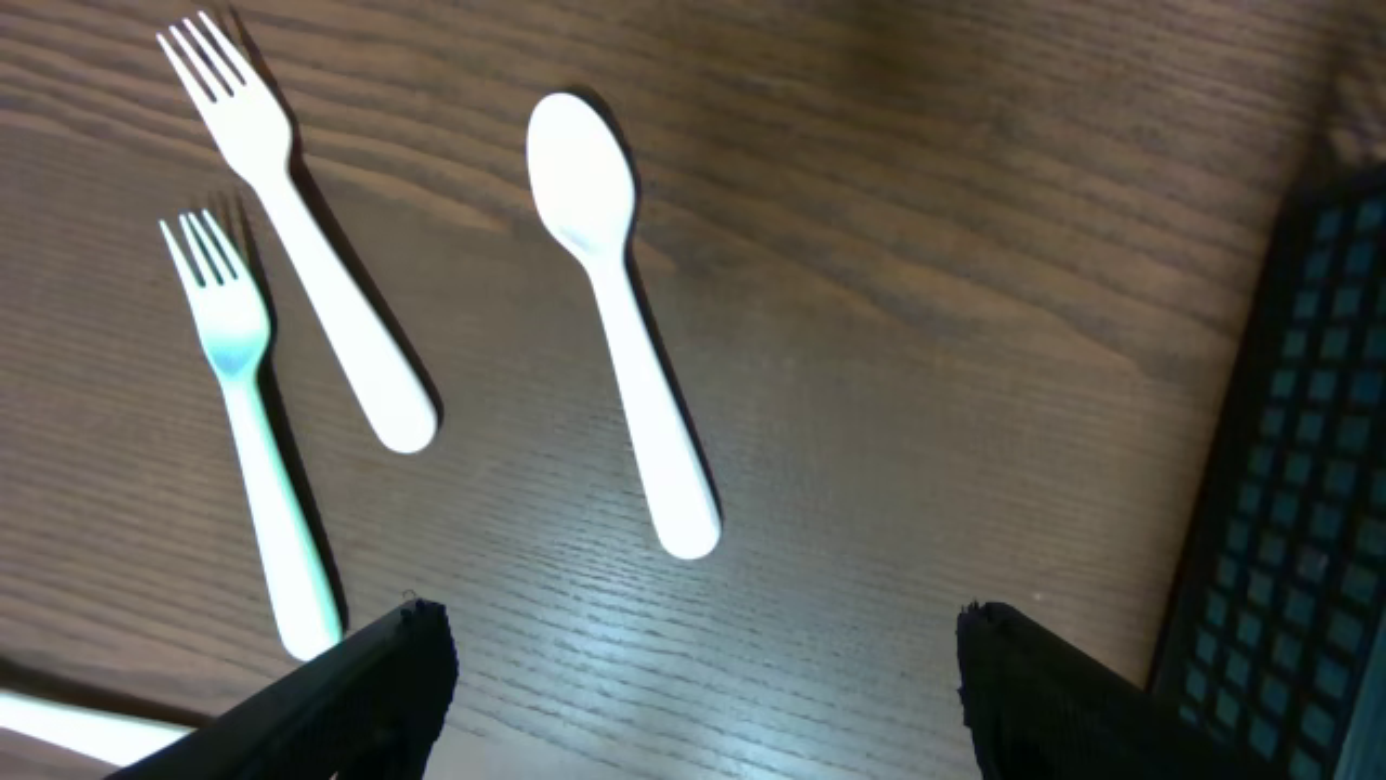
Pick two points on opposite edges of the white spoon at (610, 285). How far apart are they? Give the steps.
Physical size ≈ 16.2 cm
Edges: (556, 93), (688, 557)
Apparent size = √((688 − 556)² + (557 − 93)²) = 482 px
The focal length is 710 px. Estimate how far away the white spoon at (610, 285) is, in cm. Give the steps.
Distance = focal length × physical size / apparent size = 710 × 16.2 / 482 = 23.9 cm
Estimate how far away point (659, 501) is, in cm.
24.3
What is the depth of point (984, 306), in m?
0.24
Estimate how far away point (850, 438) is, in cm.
24.4
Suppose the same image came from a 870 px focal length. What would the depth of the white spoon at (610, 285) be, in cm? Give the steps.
Distance = focal length × physical size / apparent size = 870 × 16.2 / 482 = 29.2 cm
